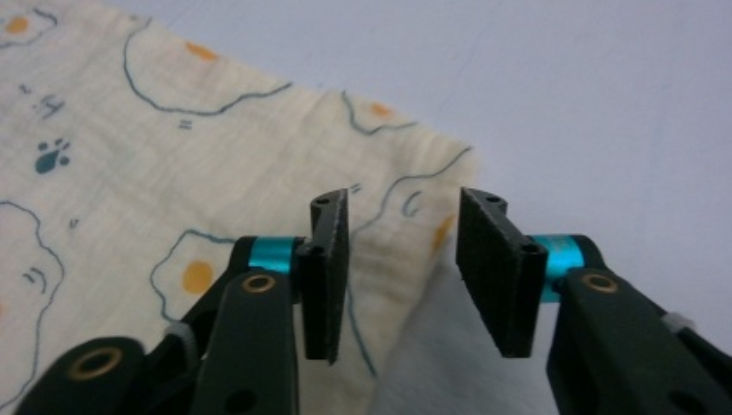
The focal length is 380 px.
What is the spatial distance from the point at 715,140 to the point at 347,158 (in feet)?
0.432

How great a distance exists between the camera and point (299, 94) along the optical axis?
6.08 inches

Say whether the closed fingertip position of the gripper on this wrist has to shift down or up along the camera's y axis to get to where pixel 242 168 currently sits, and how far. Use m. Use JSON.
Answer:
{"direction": "up", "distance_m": 0.021}

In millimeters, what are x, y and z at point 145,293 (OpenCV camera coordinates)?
(-69, 27, 117)

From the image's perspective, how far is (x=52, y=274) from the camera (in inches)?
4.78

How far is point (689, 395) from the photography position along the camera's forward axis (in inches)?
1.76

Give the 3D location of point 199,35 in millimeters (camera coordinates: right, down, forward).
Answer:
(-79, -81, 177)

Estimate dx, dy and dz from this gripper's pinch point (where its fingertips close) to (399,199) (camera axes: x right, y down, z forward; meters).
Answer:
(0.003, -0.009, 0.016)

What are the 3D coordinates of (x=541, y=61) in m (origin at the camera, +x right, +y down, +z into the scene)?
(0.074, -0.061, 0.157)

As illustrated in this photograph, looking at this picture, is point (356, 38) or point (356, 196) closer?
point (356, 196)

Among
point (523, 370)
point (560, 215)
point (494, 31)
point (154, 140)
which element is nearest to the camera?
point (523, 370)

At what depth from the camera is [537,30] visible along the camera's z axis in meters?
0.166

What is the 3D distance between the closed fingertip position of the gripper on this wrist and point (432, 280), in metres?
0.020

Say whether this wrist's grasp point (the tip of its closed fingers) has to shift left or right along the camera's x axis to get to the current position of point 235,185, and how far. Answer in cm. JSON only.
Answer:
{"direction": "left", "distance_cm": 5.5}

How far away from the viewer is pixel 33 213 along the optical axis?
0.437 feet

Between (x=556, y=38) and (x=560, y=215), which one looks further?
(x=556, y=38)

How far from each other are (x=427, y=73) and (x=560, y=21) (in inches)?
2.72

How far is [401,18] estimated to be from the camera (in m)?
0.175

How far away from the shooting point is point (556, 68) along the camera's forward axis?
15.4 cm

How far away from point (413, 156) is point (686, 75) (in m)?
0.116

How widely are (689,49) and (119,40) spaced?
0.834 feet

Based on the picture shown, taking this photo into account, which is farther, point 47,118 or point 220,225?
point 47,118

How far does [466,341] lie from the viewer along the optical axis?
0.345 feet

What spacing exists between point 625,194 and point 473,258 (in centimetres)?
7.3

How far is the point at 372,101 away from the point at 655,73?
115 mm

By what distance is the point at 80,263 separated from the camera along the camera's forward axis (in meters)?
0.123

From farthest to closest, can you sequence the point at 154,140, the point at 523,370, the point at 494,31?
the point at 494,31 > the point at 154,140 > the point at 523,370
